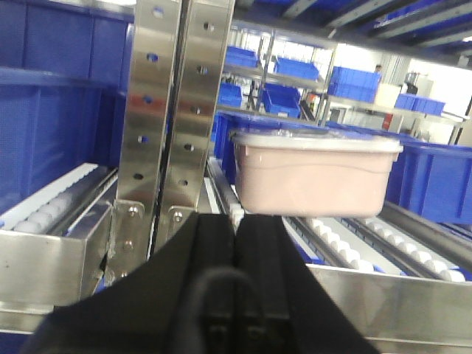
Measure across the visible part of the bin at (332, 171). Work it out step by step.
True span ≈ 27.2 cm
Opposite edges: (235, 170), (390, 172)
Span in the image = √((390 − 235)² + (172 − 170)²) = 155 px
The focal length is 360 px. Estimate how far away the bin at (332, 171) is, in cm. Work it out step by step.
Depth = focal length × true span / span in the image = 360 × 27.2 / 155 = 63.2 cm
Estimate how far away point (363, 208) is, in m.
0.667
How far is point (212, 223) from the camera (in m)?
0.108
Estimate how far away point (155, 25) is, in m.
0.406
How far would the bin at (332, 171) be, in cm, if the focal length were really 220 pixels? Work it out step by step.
Depth = focal length × true span / span in the image = 220 × 27.2 / 155 = 38.6 cm
